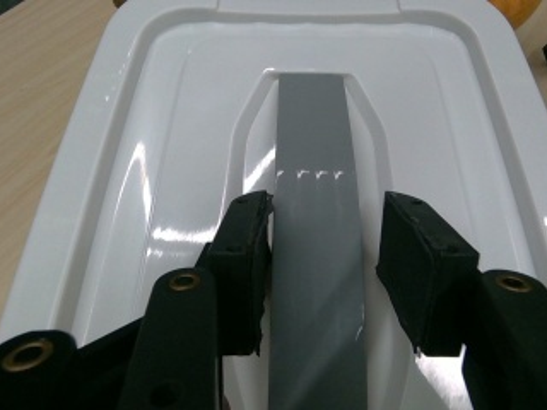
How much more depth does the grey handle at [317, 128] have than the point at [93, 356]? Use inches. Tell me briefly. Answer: By about 3.4 inches.
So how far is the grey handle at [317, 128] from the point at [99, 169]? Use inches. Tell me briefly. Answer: 3.8 inches
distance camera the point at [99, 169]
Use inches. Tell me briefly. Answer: About 6.6 inches from the camera.
